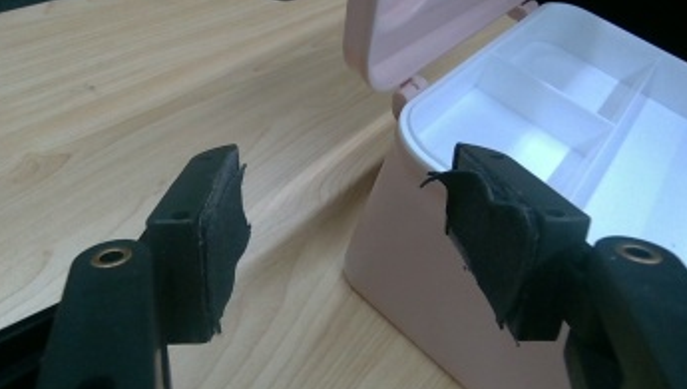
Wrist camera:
1. Please tell me the depth of the surface at [317, 278] as seen from the camera. Measure in centimeters. No need to be exact. Number only.
28
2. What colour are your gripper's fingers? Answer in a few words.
Black or very dark grey
3. depth of the tray near [590, 138]
Measure in centimeters. No need to be exact. Number only.
24
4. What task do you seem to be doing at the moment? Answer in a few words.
Opening or closing a storage box
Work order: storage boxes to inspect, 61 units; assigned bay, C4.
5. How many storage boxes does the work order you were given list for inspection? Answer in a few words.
61 units
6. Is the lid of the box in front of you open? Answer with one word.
Yes
